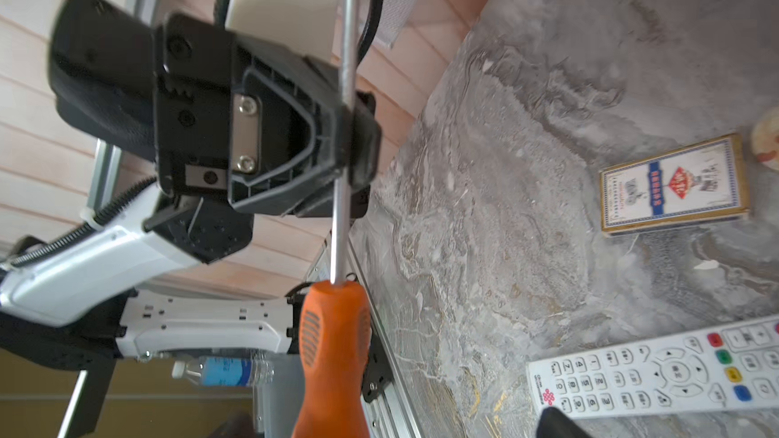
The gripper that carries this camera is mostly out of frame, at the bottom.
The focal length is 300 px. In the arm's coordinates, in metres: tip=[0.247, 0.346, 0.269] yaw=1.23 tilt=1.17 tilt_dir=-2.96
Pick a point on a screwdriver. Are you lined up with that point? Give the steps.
Screwdriver: pixel (329, 377)
Where the gripper would land if lowered straight down: (617, 415)
Error right in the image ~ -0.003 m
Error up in the image ~ 0.013 m
Image right, in the arm's axes = (cos(yaw), sin(yaw)) = (cos(1.23), sin(1.23)) = (0.334, 0.942)
Image up, in the arm's axes = (-sin(yaw), cos(yaw)) = (-0.942, 0.334)
Move = error right * image right + error up * image up = -0.003 * (0.334, 0.942) + 0.013 * (-0.942, 0.334) = (-0.013, 0.002) m
Target = tip + move = (0.247, 0.346) + (-0.013, 0.002) = (0.234, 0.348) m
Length of the move = sqrt((-0.013)**2 + 0.002**2) = 0.013 m
Lined up (within 0.02 m)? 0.013 < 0.02, so yes
